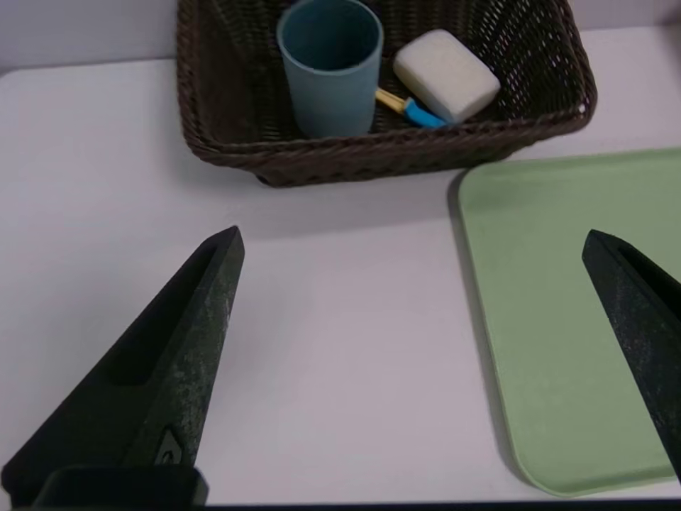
### What's the distance from my viewpoint to the green tray at (552, 294) (m)? Tell me briefly.
Seen from the camera, the green tray at (552, 294) lies at a depth of 0.360m.

### Estimate the camera's range to pixel (369, 118). In m, please. Tell me briefly.
Pixel (369, 118) appears at a camera distance of 0.381m.

### Is it pixel (230, 470) or pixel (166, 343) that's closer to the camera? Tell me briefly.
In the comparison between pixel (230, 470) and pixel (166, 343), the closer to the camera is pixel (166, 343).

### Need depth of pixel (652, 153) from the camera. In m, please. Tell me briefly.
Along the camera's viewing axis, pixel (652, 153) is 0.402m out.

